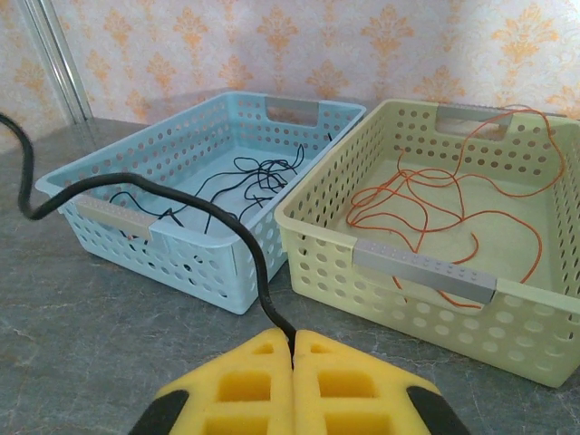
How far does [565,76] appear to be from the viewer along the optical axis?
0.371m

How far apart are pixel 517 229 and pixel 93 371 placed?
0.385 meters

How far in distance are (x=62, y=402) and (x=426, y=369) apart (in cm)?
24.0

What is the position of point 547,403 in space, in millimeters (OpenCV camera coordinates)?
(156, 116, 215)

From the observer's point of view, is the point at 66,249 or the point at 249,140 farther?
the point at 249,140

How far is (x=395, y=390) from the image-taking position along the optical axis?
6.3 cm

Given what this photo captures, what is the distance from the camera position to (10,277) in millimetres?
327

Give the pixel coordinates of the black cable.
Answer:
(259, 263)

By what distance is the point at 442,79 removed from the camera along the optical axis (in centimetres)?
41.9

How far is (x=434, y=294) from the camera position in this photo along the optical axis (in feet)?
0.750

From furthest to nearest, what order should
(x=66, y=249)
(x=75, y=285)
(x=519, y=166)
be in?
(x=519, y=166) → (x=66, y=249) → (x=75, y=285)

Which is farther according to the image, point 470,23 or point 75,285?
point 470,23

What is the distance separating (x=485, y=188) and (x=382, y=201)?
135 mm

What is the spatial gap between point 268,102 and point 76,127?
0.408 meters

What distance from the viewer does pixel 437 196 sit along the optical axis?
15.77 inches

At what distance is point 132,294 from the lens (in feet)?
0.998

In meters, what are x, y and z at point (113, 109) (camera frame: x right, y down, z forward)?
(-0.340, -0.199, 0.665)

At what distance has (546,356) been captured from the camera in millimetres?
205
